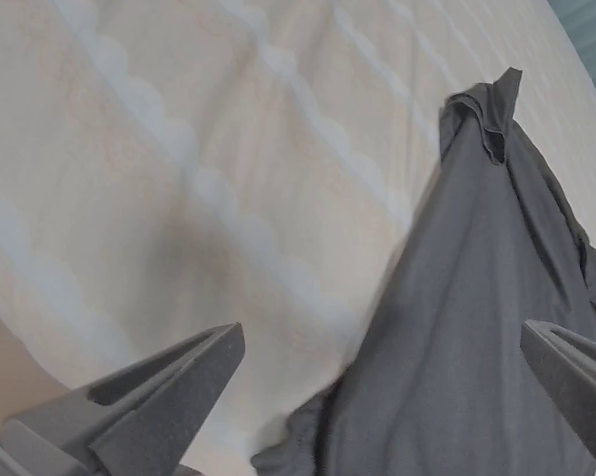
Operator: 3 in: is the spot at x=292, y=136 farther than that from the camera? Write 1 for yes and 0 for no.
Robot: 1
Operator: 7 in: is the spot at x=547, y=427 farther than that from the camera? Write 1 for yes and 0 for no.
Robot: 1
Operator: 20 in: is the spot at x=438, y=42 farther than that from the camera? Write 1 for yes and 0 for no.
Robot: 0
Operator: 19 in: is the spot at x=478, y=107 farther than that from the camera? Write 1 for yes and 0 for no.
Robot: 0
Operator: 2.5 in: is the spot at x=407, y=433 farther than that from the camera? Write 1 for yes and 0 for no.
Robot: 1
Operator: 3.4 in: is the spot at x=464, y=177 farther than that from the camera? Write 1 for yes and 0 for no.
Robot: 1
